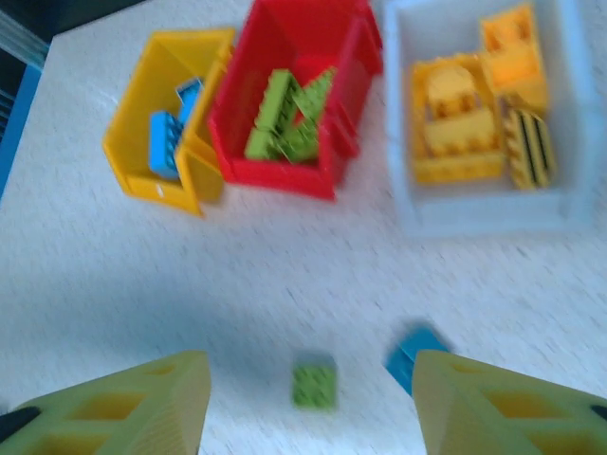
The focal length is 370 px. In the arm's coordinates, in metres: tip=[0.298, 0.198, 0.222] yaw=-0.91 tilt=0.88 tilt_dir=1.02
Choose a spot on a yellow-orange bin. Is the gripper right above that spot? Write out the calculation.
Yellow-orange bin: at (175, 57)
Spot straight below the gripper: (422, 366)
Error right in the picture: about -0.225 m
Error up in the picture: about 0.331 m
Picture right, in the arm's axes = (cos(yaw), sin(yaw)) = (cos(-0.91), sin(-0.91)) = (0.614, -0.790)
Picture up, in the arm's axes = (-sin(yaw), cos(yaw)) = (0.790, 0.614)
Move = error right * picture right + error up * picture up = -0.225 * (0.614, -0.790) + 0.331 * (0.790, 0.614) = (0.123, 0.381) m
New position = tip + move = (0.298, 0.198) + (0.123, 0.381) = (0.421, 0.579) m
Length of the move = sqrt(0.123^2 + 0.381^2) = 0.400 m
Lined up (within 0.02 m)? 0.400 >= 0.02, so no
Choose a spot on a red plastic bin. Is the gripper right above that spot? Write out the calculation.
Red plastic bin: at (306, 37)
Spot straight below the gripper: (422, 366)
Error right in the picture: about -0.073 m
Error up in the picture: about 0.318 m
Picture right, in the arm's axes = (cos(yaw), sin(yaw)) = (cos(-0.91), sin(-0.91)) = (0.614, -0.790)
Picture up, in the arm's axes = (-sin(yaw), cos(yaw)) = (0.790, 0.614)
Move = error right * picture right + error up * picture up = -0.073 * (0.614, -0.790) + 0.318 * (0.790, 0.614) = (0.206, 0.253) m
New position = tip + move = (0.298, 0.198) + (0.206, 0.253) = (0.504, 0.451) m
Length of the move = sqrt(0.206^2 + 0.253^2) = 0.326 m
Lined up (within 0.02 m)? 0.326 >= 0.02, so no
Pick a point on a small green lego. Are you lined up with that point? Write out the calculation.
Small green lego: at (310, 99)
Spot straight below the gripper: (422, 366)
Error right in the picture: about -0.074 m
Error up in the picture: about 0.247 m
Picture right, in the arm's axes = (cos(yaw), sin(yaw)) = (cos(-0.91), sin(-0.91)) = (0.614, -0.790)
Picture up, in the arm's axes = (-sin(yaw), cos(yaw)) = (0.790, 0.614)
Move = error right * picture right + error up * picture up = -0.074 * (0.614, -0.790) + 0.247 * (0.790, 0.614) = (0.150, 0.210) m
New position = tip + move = (0.298, 0.198) + (0.150, 0.210) = (0.448, 0.408) m
Length of the move = sqrt(0.150^2 + 0.210^2) = 0.258 m
Lined up (within 0.02 m)? 0.258 >= 0.02, so no
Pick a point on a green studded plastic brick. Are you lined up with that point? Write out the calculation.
Green studded plastic brick: at (315, 383)
Spot straight below the gripper: (422, 366)
Error right in the picture: about -0.078 m
Error up in the picture: about -0.011 m
Picture right, in the arm's axes = (cos(yaw), sin(yaw)) = (cos(-0.91), sin(-0.91)) = (0.614, -0.790)
Picture up, in the arm's axes = (-sin(yaw), cos(yaw)) = (0.790, 0.614)
Move = error right * picture right + error up * picture up = -0.078 * (0.614, -0.790) + (-0.011) * (0.790, 0.614) = (-0.057, 0.055) m
New position = tip + move = (0.298, 0.198) + (-0.057, 0.055) = (0.241, 0.253) m
Length of the move = sqrt((-0.057)^2 + 0.055^2) = 0.079 m
Lined up (within 0.02 m)? 0.079 >= 0.02, so no
